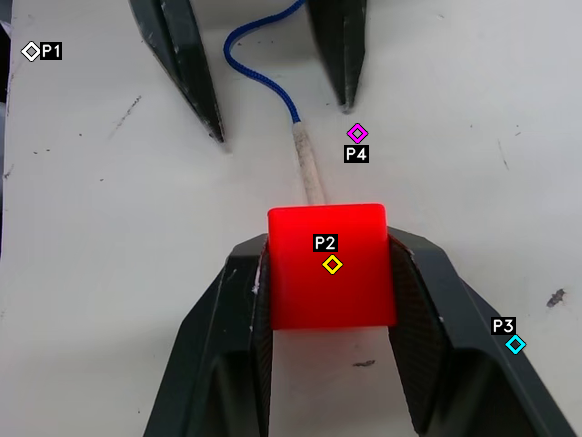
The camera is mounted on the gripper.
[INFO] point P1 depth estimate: 13.9 centimetres
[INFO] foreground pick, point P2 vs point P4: point P2
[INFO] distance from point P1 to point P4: 13.2 centimetres
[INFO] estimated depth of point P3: 6.0 centimetres
